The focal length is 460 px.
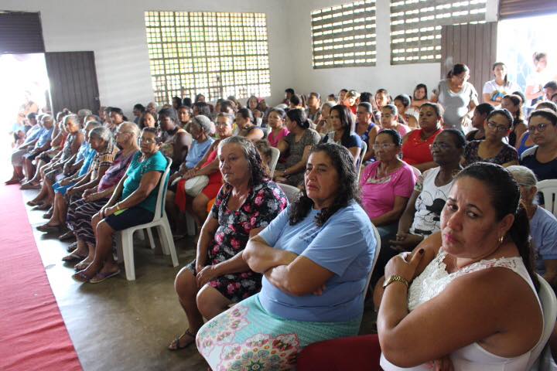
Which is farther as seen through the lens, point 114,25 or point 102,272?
point 114,25

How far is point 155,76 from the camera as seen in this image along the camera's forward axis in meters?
10.7

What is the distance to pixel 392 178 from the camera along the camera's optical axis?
2824 mm

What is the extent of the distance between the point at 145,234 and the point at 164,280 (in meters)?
1.17

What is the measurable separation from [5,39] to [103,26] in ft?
6.22

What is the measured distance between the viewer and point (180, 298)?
2422 millimetres

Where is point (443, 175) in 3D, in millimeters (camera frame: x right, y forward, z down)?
(901, 2529, -53)

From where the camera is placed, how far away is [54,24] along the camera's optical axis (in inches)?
370

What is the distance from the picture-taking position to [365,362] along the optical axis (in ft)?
4.86

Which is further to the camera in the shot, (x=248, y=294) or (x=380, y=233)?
(x=380, y=233)

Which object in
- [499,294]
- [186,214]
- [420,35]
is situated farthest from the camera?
[420,35]

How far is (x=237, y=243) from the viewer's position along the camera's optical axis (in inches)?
91.2

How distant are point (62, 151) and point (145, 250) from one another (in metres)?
2.62

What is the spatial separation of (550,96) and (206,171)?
3.96 meters

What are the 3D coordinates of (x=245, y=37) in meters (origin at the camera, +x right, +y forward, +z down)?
(-0.82, 11.63, -3.72)

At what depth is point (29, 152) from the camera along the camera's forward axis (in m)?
7.29

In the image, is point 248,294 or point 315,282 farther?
point 248,294

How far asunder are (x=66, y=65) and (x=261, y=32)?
187 inches

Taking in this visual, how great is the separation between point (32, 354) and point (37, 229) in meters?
2.62

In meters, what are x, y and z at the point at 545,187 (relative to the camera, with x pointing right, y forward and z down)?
(1.40, 2.43, 0.01)

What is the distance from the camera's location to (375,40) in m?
9.50

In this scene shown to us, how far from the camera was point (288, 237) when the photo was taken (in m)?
1.86

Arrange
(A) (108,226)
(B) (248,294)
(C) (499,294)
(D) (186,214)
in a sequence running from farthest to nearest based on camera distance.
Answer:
(D) (186,214)
(A) (108,226)
(B) (248,294)
(C) (499,294)
